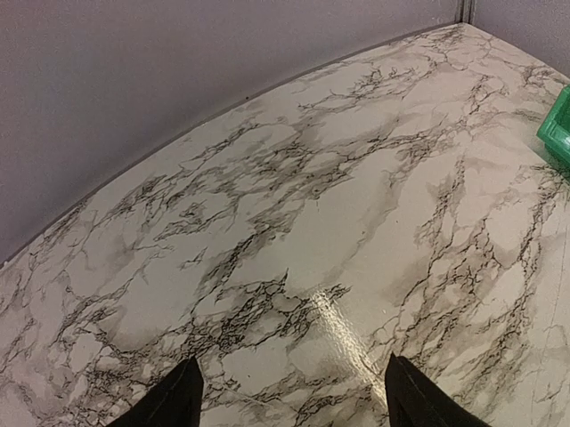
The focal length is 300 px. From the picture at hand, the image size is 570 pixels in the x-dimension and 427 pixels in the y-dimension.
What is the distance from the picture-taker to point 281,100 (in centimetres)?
41.3

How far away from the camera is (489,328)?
0.645 ft

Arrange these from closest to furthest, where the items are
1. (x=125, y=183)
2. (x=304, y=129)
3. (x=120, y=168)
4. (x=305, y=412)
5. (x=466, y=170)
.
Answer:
(x=305, y=412), (x=466, y=170), (x=304, y=129), (x=125, y=183), (x=120, y=168)

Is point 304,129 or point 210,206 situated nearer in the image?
point 210,206

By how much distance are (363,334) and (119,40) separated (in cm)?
43.5

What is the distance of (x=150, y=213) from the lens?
13.57 inches

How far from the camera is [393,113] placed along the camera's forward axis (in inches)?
13.83

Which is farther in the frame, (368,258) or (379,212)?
(379,212)

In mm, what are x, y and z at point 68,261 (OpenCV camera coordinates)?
(-308, 59, 336)

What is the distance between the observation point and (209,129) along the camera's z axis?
0.411m

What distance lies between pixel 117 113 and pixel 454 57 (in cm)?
54.2

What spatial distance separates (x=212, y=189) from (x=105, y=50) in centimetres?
24.3

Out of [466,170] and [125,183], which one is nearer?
[466,170]

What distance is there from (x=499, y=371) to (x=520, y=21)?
0.645m

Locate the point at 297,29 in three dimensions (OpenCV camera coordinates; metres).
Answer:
(0.010, -0.298, 0.408)

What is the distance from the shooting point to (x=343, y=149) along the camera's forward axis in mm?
333

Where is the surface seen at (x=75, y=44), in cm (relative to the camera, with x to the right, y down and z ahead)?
(-27.4, -22.3, 27.0)

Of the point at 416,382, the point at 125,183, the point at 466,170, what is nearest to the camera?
the point at 416,382

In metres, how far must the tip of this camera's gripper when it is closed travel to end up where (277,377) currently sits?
0.143

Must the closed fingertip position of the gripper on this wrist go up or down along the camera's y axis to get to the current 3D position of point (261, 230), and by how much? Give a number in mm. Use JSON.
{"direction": "up", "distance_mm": 42}

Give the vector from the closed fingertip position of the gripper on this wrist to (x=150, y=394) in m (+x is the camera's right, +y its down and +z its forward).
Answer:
(-0.039, -0.005, -0.026)

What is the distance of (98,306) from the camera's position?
287mm

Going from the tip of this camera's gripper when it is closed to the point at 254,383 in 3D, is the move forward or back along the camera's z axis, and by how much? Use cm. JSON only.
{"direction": "forward", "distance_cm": 12.3}

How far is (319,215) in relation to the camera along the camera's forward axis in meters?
0.291

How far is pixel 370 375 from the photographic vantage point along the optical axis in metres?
0.202

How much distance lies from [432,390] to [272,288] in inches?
7.93

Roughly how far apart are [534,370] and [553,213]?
162 mm
